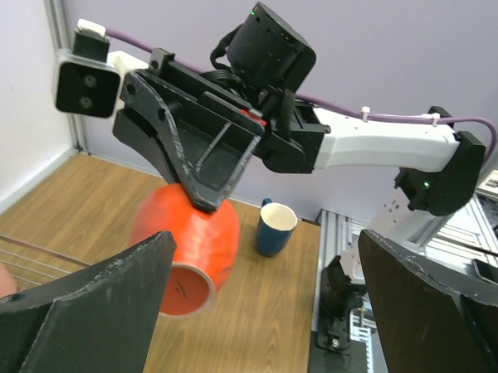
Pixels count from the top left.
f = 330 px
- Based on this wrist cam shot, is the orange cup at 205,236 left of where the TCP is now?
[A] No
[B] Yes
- B
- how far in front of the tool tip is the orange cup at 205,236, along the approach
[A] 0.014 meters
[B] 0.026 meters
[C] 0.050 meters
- A
